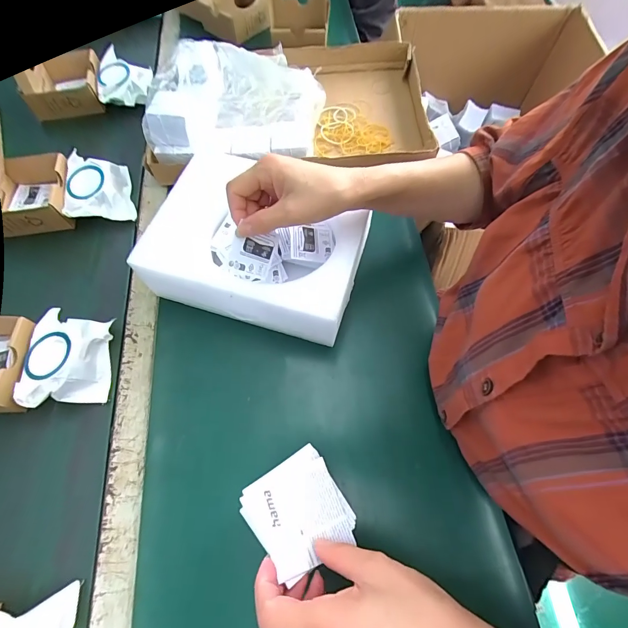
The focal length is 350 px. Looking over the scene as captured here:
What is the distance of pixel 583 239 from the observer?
0.704 ft

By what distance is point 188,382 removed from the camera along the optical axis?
0.391 m

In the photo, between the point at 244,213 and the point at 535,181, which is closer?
the point at 535,181

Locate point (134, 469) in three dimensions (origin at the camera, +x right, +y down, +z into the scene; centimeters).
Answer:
(-18.5, 16.1, 36.0)

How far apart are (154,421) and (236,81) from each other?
0.501 m

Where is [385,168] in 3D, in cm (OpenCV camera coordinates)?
(7.1, -14.5, 34.6)

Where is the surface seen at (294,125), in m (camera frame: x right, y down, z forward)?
(-0.029, -0.281, 0.520)

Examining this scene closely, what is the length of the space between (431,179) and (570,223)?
0.166 meters

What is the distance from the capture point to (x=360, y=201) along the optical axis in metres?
0.343

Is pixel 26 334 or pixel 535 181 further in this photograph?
pixel 26 334

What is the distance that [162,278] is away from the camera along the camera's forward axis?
379mm

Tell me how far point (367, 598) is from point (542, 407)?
0.534 feet

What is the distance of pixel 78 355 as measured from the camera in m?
0.377

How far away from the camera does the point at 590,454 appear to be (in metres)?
0.194

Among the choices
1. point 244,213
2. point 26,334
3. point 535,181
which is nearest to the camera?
point 535,181

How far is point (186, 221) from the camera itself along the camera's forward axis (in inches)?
16.21

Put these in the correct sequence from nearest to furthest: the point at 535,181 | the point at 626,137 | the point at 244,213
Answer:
the point at 626,137 → the point at 535,181 → the point at 244,213

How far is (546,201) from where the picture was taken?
0.883 feet

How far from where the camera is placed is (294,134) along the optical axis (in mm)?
536

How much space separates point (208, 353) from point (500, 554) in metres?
0.349

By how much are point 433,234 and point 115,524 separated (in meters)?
0.533

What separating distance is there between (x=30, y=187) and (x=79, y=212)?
4.82 inches

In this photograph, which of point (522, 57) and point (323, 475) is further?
point (522, 57)
